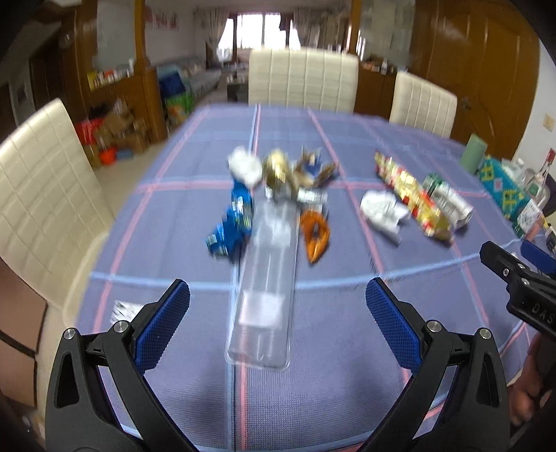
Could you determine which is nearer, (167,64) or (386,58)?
(386,58)

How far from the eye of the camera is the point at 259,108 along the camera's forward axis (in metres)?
0.562

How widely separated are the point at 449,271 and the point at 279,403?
262 mm

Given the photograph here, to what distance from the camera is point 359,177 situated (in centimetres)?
34.2

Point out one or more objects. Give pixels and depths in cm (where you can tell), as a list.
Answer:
- orange wrapper (315, 236): 23.3 cm
- blue wrapper (233, 223): 21.1 cm
- long clear plastic tray (268, 282)
- blue checked tablecloth (348, 330): 17.2 cm

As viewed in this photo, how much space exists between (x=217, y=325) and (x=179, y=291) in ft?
0.302

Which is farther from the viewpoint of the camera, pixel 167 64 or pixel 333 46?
pixel 333 46

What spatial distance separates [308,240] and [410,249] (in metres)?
0.142

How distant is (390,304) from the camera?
8.2 centimetres

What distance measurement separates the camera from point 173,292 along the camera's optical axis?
3.61 inches

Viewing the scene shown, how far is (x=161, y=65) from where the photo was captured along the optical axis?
268.3cm

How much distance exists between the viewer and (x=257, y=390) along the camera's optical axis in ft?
0.438

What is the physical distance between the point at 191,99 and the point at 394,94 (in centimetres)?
244.4

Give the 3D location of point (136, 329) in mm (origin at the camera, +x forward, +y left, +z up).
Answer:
(63, 55, -41)

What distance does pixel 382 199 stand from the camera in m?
0.260

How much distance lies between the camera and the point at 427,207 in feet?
0.914

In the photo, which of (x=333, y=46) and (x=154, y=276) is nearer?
(x=154, y=276)

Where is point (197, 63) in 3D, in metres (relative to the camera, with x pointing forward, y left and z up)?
(3.901, 1.958, 3.934)
